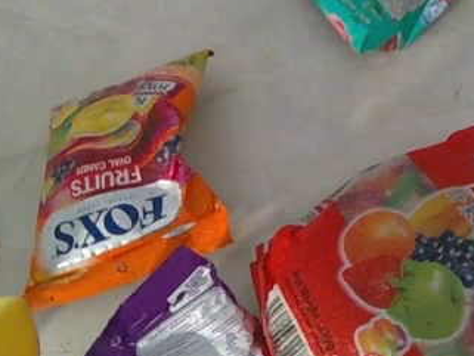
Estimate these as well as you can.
Quick check: if the gripper pushes 40 cm straight ahead, do the fingertips go beyond the orange packet? Answer yes or no. Yes.
Sideways direction to move the gripper away from the orange packet? Right.
